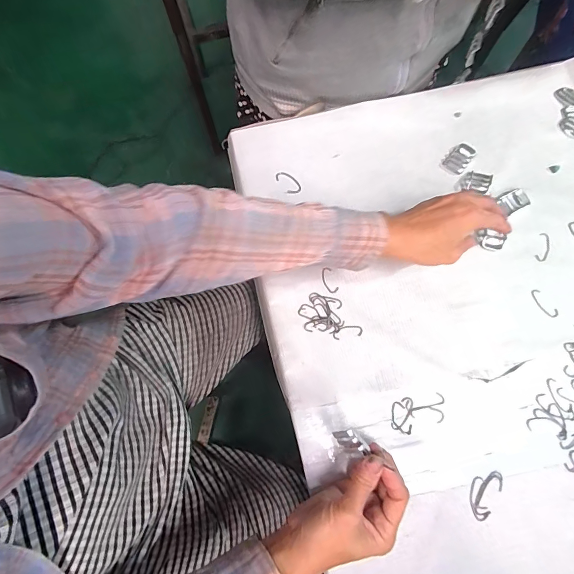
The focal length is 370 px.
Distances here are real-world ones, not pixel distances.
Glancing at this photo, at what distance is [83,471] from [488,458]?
39.3 centimetres

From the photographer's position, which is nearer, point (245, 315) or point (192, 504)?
point (192, 504)

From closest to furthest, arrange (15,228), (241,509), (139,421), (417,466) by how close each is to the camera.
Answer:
(15,228) < (417,466) < (139,421) < (241,509)

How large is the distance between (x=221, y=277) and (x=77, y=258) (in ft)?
0.367

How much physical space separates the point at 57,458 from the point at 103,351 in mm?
123

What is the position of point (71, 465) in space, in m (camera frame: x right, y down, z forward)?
(-0.193, 0.161, 0.330)

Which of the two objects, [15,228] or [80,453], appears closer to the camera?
[15,228]

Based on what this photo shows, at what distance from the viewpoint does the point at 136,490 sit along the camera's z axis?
0.393m

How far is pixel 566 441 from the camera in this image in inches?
14.98

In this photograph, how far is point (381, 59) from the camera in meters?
0.438

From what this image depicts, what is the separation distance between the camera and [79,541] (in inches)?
12.80

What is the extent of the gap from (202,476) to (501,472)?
0.352 meters

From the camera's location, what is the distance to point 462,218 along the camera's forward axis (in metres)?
0.354

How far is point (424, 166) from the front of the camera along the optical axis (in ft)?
1.550

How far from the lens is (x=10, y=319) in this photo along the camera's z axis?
0.768 feet

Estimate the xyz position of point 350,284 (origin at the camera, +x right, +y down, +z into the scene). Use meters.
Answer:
(0.075, -0.003, 0.430)

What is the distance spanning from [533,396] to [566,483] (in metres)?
0.085

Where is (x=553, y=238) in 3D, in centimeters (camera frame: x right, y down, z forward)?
(32.2, -5.8, 44.4)

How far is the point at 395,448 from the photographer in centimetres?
38.3

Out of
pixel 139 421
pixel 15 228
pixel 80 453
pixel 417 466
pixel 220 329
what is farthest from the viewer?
pixel 220 329

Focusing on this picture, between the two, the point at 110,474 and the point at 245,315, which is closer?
the point at 110,474

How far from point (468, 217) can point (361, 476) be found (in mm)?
260

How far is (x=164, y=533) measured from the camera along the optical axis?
0.412 meters
